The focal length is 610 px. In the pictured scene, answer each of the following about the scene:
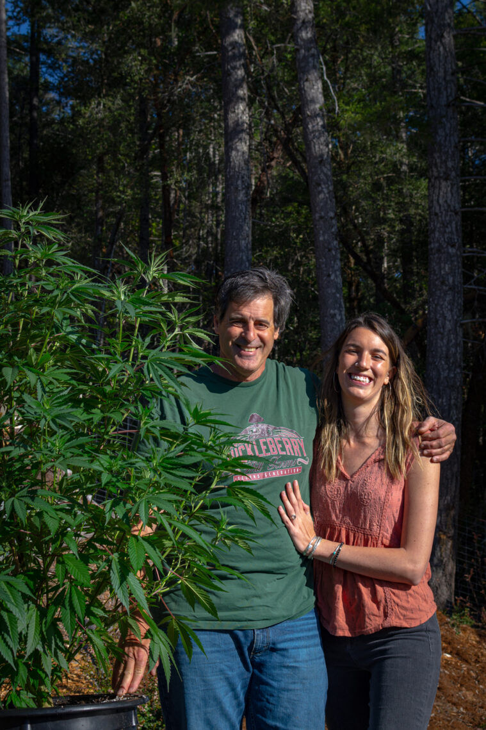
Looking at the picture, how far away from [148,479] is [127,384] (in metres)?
0.30

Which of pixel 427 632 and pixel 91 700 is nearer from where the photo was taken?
pixel 91 700

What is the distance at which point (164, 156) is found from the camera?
15.0m

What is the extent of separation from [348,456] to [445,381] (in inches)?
218

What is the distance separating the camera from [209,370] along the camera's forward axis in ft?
7.84

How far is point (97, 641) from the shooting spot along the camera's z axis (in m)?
1.56

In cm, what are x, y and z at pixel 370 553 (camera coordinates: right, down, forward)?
(45, 67, 217)

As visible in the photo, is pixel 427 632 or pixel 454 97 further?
pixel 454 97

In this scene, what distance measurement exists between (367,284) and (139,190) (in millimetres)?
6751

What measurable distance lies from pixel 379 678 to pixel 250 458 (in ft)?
3.49

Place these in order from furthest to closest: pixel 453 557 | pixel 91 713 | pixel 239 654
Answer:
pixel 453 557 → pixel 239 654 → pixel 91 713

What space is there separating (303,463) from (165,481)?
35.4 inches

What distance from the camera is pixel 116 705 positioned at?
1.69m

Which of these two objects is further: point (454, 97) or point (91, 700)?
point (454, 97)

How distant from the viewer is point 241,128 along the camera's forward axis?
862 centimetres

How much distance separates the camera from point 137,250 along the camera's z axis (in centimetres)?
1952

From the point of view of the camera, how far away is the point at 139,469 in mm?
1657

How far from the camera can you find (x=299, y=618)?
2.17 m

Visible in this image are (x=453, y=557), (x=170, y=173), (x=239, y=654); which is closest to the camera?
(x=239, y=654)

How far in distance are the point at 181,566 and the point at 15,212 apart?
114cm

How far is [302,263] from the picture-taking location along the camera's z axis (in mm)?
15781

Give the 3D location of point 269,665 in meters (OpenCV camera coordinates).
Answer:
(0.09, 1.03, 2.09)

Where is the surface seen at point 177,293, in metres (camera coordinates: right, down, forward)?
(-0.19, -0.21, 1.80)
